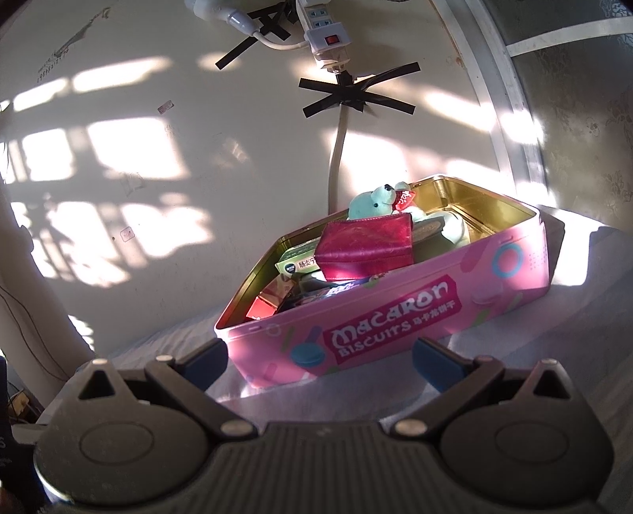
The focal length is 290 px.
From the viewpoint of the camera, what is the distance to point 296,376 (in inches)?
9.85

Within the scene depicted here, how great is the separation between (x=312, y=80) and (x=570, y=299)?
1.601ft

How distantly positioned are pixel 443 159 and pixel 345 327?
432mm

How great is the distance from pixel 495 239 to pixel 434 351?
0.124m

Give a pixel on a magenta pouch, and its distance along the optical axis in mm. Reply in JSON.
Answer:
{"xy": [366, 249], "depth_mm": 284}

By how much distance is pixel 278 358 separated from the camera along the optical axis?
9.55 inches

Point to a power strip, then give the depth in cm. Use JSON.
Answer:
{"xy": [323, 35], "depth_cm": 34.6}

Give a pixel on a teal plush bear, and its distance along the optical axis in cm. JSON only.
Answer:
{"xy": [374, 203], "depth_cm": 42.1}

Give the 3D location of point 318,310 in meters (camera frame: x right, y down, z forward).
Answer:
(-0.004, 0.029, 0.219)

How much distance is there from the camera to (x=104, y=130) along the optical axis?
0.414 metres

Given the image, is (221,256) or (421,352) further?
(221,256)

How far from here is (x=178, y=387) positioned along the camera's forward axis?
71mm

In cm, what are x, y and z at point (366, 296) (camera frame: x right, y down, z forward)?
(3.1, 1.7, 21.1)

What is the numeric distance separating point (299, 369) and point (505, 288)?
185 millimetres

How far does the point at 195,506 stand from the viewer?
32 mm

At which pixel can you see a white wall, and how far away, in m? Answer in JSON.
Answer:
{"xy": [158, 157], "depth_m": 0.455}

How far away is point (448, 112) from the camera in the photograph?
465 mm

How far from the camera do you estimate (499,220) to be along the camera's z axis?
11.33 inches

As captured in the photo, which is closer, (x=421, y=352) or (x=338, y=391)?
(x=421, y=352)

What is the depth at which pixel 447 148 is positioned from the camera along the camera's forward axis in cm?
49.2

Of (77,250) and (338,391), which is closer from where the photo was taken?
(338,391)
